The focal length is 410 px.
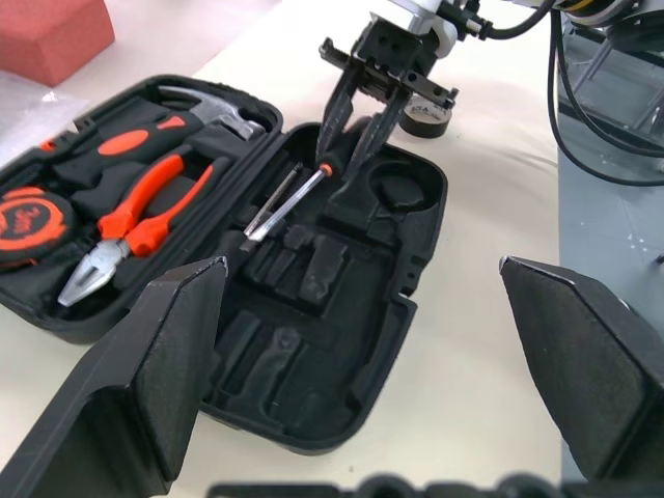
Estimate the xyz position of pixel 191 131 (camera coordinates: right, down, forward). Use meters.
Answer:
(-0.118, -0.099, 0.338)

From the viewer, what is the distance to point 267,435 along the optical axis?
20.1 cm

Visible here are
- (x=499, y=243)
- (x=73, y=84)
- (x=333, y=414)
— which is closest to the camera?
(x=333, y=414)

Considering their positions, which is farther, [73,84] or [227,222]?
[73,84]

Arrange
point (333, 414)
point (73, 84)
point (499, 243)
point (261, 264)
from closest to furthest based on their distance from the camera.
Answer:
point (333, 414), point (261, 264), point (499, 243), point (73, 84)

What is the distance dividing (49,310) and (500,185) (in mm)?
365

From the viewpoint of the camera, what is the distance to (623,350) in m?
0.062

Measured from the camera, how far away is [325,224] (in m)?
0.308

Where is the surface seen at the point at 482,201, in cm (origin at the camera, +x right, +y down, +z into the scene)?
(13.3, -4.3, 36.4)

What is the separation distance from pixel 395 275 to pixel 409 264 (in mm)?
13

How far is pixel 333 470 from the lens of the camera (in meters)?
0.219

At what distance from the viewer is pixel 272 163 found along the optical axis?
327 millimetres

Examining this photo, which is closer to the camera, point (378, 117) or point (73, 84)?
point (378, 117)

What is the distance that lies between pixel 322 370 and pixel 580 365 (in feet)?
0.592

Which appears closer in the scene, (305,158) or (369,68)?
(369,68)

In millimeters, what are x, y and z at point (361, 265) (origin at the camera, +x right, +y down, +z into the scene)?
(20, 11, 289)

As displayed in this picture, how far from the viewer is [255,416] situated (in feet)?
0.686

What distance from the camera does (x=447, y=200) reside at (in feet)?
1.181

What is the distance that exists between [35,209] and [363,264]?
0.732 ft

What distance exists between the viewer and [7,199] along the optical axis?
27.0cm

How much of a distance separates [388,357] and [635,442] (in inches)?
6.83

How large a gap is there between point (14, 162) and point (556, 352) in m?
0.349

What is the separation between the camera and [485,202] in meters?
0.363
